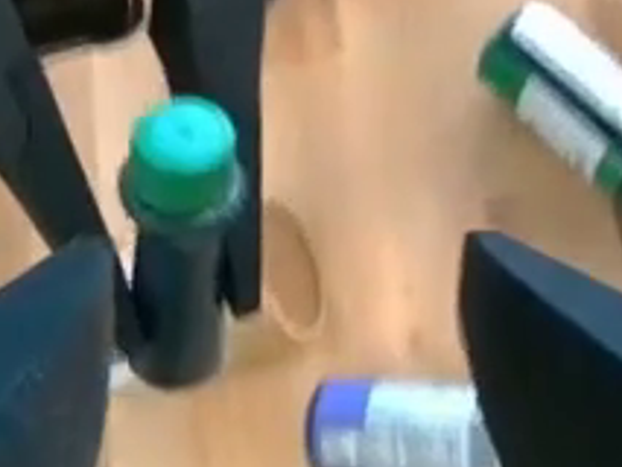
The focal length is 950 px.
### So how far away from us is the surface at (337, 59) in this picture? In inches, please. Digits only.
15.7

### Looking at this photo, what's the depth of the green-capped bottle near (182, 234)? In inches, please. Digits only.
5.6

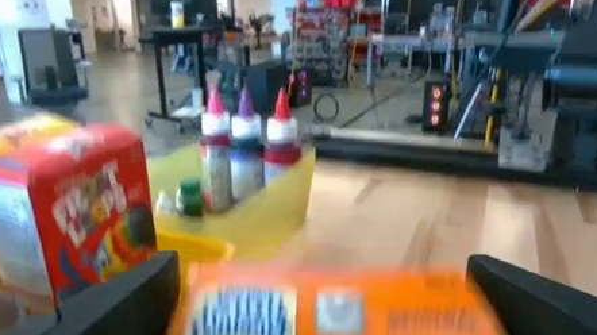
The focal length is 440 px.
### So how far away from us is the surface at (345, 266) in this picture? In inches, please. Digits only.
13.6

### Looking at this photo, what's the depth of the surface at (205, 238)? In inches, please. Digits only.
10.4

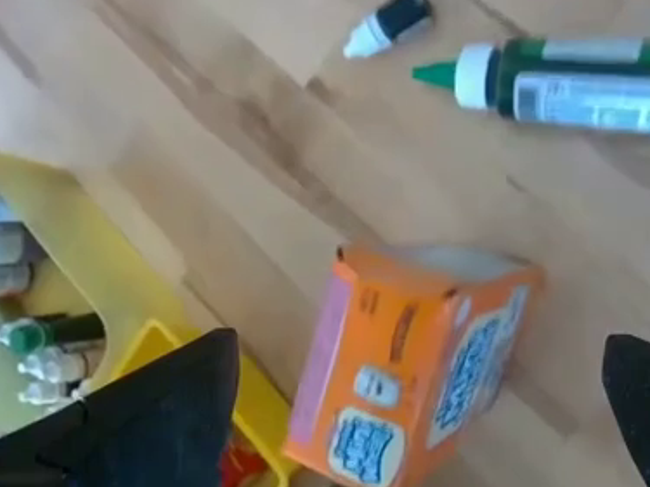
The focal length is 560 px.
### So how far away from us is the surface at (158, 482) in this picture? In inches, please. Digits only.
3.0

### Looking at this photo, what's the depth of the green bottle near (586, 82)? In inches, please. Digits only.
8.3

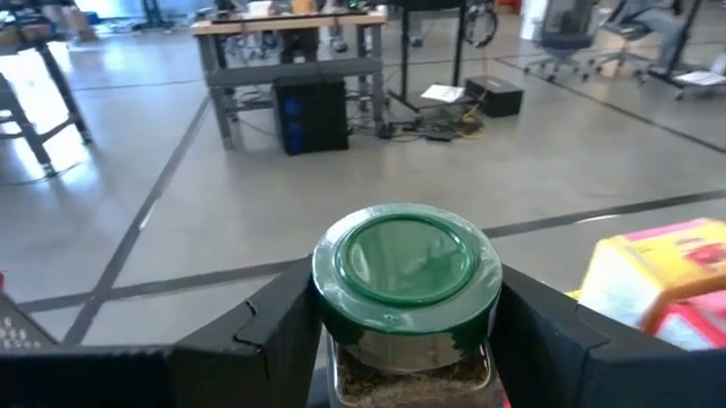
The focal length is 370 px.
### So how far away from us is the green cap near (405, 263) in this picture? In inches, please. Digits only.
3.5

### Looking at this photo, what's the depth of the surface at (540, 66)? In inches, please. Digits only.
167.8

